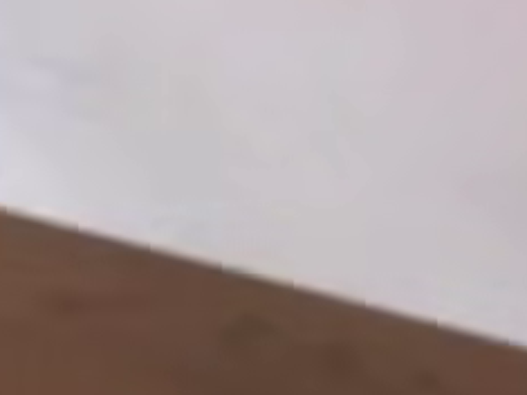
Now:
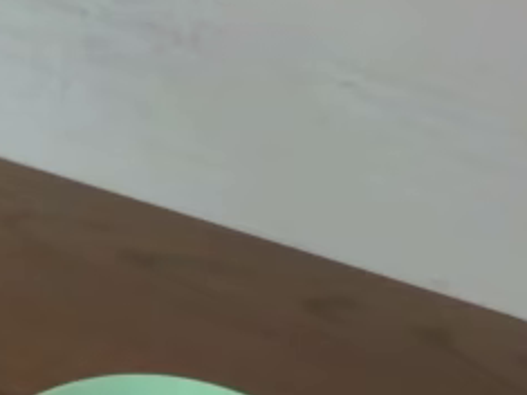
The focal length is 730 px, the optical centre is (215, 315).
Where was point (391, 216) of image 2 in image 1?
[301, 237]
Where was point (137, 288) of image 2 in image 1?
[56, 345]
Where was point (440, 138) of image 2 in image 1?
[343, 167]
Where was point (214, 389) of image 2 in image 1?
out of view
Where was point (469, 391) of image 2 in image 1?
out of view
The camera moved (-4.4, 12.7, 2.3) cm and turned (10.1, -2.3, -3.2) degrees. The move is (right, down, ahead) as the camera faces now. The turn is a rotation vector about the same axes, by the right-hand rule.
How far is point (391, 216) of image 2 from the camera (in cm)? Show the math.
Same point in image 1: (301, 237)
Lens distortion: small
Without the rotation = (301, 237) rotated by (-10.1, 2.3, 3.2) degrees = (331, 372)
Shift in y = 372 - 216 = 156 px
Pixels from centre = 372 - 315 = 57 px
Depth = (focal length * move down - pixels from centre * move ahead) / shift = (730 * 12.7 - 57 * 2.3) / 156 = (9271 - 131.1) / 156 = 9139.9 / 156 = 58.6 cm
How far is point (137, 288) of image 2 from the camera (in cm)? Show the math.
Same point in image 1: (56, 345)
Lens distortion: small
Without the rotation = (56, 345) rotated by (-10.1, 2.3, 3.2) degrees = (78, 467)
Shift in y = 467 - 288 = 179 px
Pixels from centre = 467 - 315 = 152 px
Depth = (focal length * move down - pixels from centre * move ahead) / shift = (730 * 12.7 - 152 * 2.3) / 179 = (9271 - 349.6) / 179 = 8921.4 / 179 = 49.8 cm
